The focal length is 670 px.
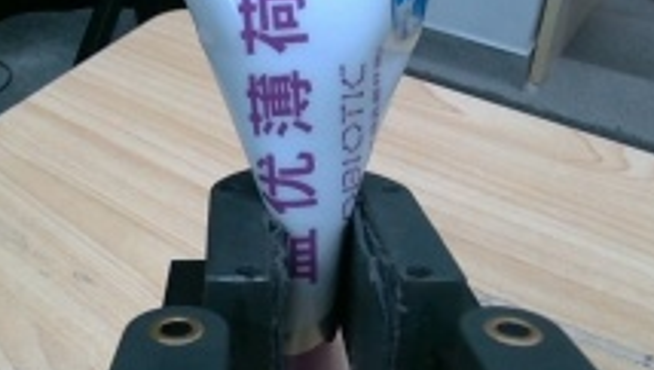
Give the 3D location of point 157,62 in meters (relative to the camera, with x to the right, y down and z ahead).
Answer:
(-0.104, -0.075, 0.397)

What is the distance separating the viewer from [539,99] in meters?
1.38

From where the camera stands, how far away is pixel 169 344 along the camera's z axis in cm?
6.8

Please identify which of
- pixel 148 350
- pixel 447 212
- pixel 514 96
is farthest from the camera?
pixel 514 96

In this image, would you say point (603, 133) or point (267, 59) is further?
point (603, 133)

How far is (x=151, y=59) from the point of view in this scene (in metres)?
0.40

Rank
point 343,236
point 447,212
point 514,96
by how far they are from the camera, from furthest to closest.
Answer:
point 514,96, point 447,212, point 343,236

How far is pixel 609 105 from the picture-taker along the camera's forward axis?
4.485ft

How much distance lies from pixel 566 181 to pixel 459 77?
1143mm

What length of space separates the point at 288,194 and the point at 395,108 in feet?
0.91

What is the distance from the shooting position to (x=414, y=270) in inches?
3.18

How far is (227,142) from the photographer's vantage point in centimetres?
34.0

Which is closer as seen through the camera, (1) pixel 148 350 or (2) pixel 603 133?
(1) pixel 148 350

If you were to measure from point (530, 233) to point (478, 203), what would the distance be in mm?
26

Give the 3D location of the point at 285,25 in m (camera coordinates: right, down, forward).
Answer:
(-0.005, -0.018, 0.077)

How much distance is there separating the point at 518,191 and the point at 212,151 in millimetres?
147

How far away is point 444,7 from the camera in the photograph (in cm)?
141.7

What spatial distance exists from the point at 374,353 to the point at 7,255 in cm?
24.3

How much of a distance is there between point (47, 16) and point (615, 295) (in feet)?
5.80

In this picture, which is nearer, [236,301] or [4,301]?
[236,301]

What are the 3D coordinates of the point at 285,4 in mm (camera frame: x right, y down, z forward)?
(-5, -21, 76)

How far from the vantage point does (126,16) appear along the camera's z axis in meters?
1.49

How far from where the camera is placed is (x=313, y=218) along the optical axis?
0.296 feet
